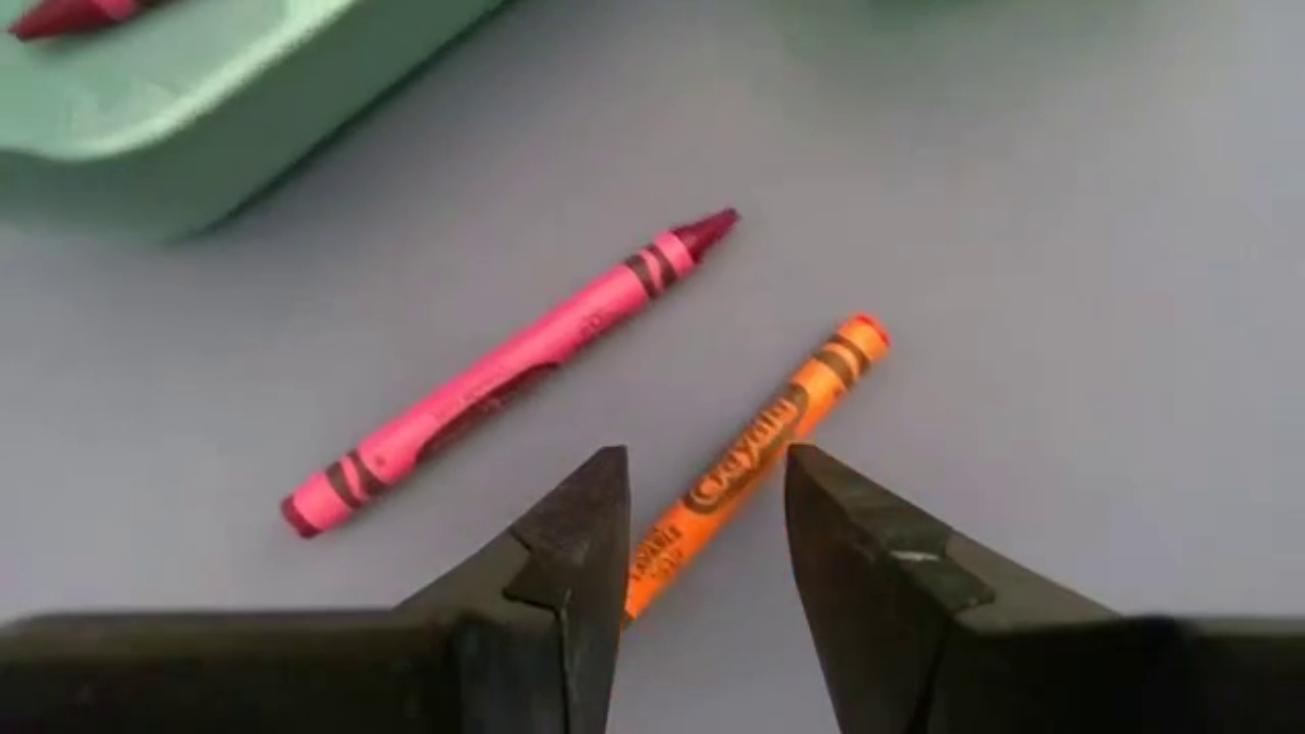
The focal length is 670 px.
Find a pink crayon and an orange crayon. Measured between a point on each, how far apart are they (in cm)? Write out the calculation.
Pink crayon: pixel (474, 396), depth ≈ 11.4 cm
Orange crayon: pixel (700, 512), depth ≈ 11.5 cm
Difference in the image plane ≈ 4.4 cm
Depth difference = 11.5 - 11.4 = 0.1 cm
Distance = sqrt(difference in the image plane^2 + depth difference^2) = sqrt(4.4^2 + 0.1^2) = 4.4 cm
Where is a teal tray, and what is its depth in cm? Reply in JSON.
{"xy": [196, 119], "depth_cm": 8.6}
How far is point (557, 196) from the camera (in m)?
0.122
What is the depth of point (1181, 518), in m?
0.127
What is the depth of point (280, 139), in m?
0.106
